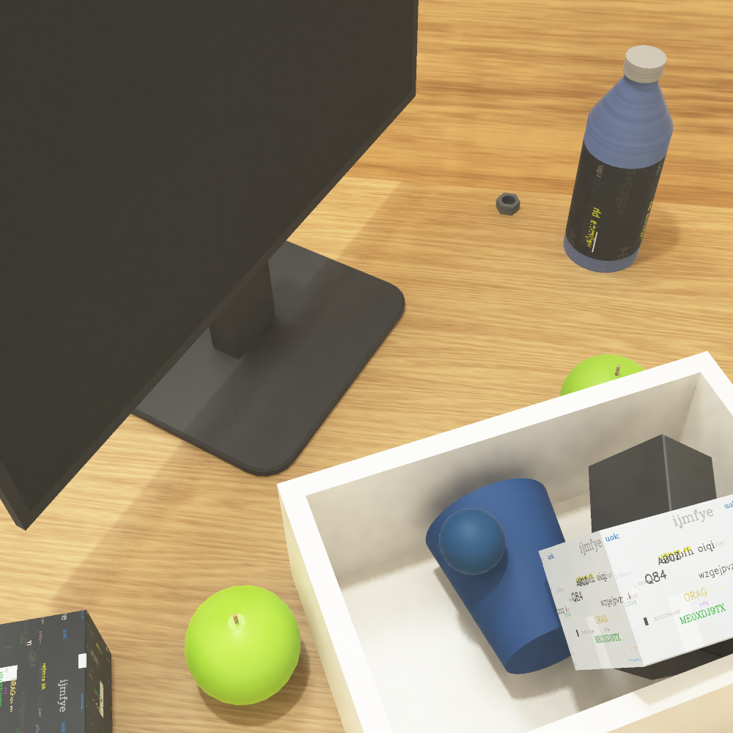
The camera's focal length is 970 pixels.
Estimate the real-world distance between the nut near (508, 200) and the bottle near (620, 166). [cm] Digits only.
16.2

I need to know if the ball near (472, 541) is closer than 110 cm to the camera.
Yep

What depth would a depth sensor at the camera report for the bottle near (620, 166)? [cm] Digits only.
76.9

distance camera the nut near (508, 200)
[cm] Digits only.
91.6

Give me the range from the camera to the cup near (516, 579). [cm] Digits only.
58.9

